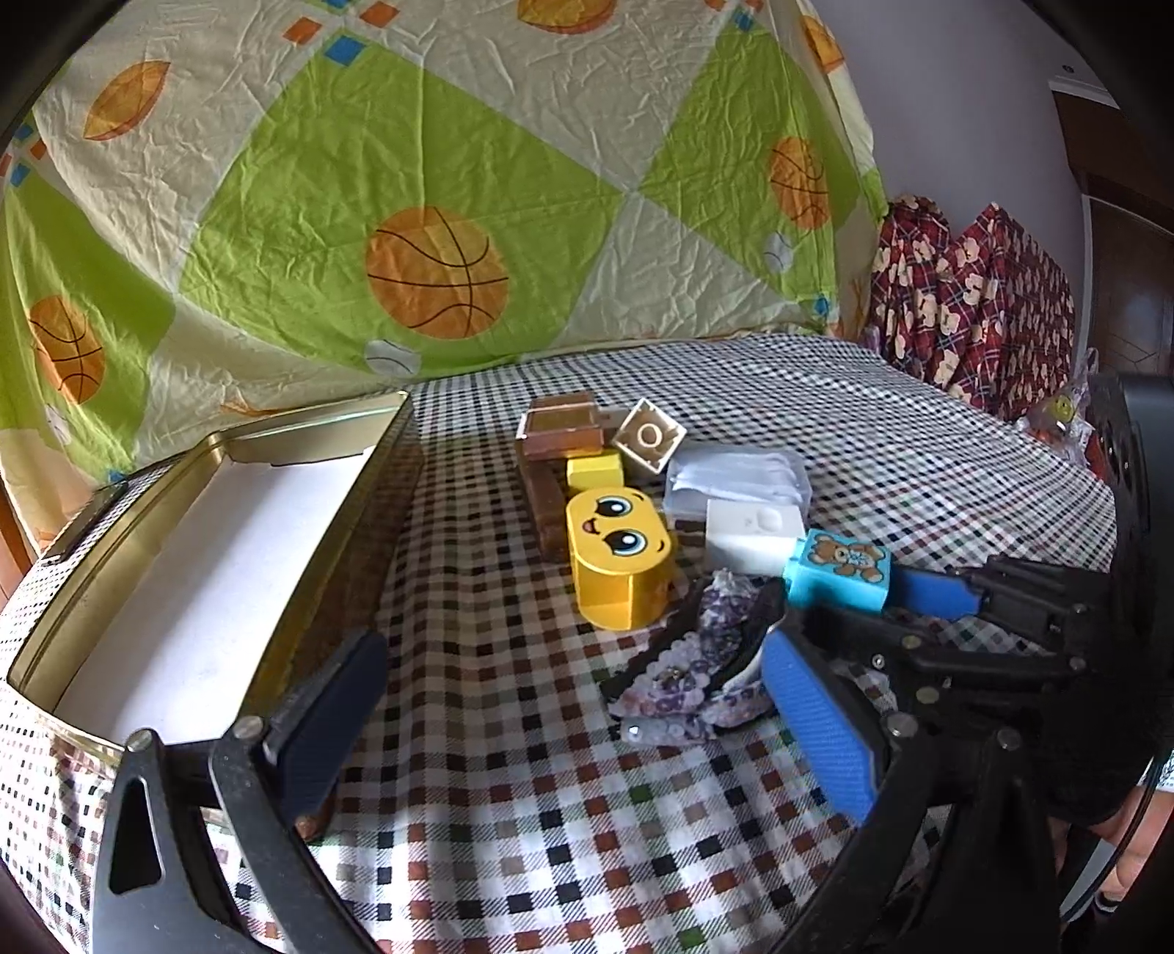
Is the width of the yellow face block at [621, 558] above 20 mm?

Yep

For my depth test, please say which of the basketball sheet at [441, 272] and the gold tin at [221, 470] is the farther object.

basketball sheet

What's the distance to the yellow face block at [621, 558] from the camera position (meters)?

0.163

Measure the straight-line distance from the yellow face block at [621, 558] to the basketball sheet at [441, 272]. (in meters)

0.405

